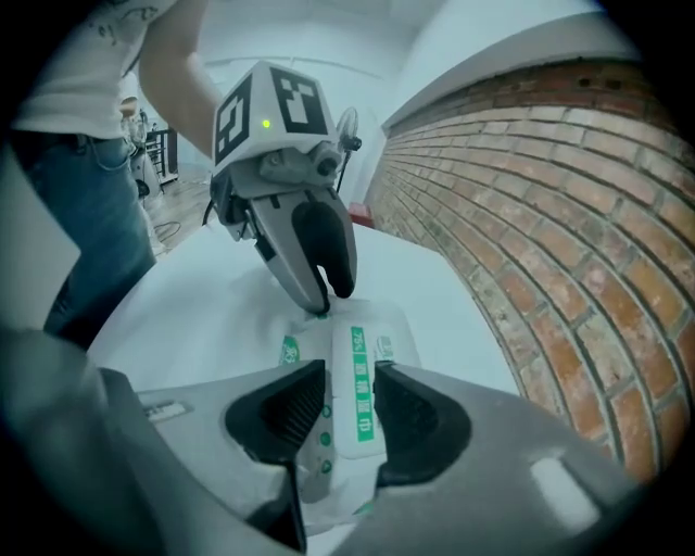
Operator: In three-dimensional space, how far apart are point x=214, y=281 and point x=267, y=302 (millimetres)?
Robot: 79
Operator: What depth would a depth sensor at the camera report for point x=267, y=302 (millimetres)?
Robot: 178
Operator: Figure out whether point x=312, y=164 or point x=353, y=277 is nearer the camera.
Robot: point x=312, y=164
